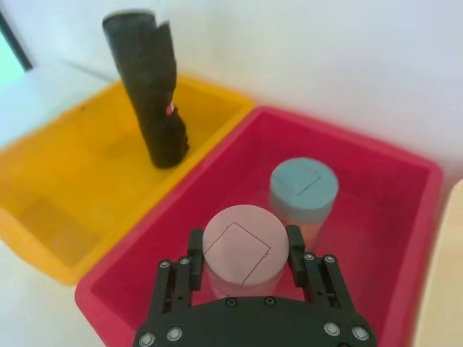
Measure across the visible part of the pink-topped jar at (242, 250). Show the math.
Physical size: about 4.8 cm
Edge pixels: (202, 250), (289, 250)
Size in pixels = 289 - 202 = 87 px
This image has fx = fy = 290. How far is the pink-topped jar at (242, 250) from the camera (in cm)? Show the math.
Distance from the camera = focal length * physical size / size in pixels = 290 * 4.8 / 87 = 16.0 cm
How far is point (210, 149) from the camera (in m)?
0.299
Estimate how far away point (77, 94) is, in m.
0.503
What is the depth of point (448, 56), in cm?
23.4
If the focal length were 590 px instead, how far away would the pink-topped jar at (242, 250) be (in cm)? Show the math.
Distance from the camera = focal length * physical size / size in pixels = 590 * 4.8 / 87 = 32.6 cm
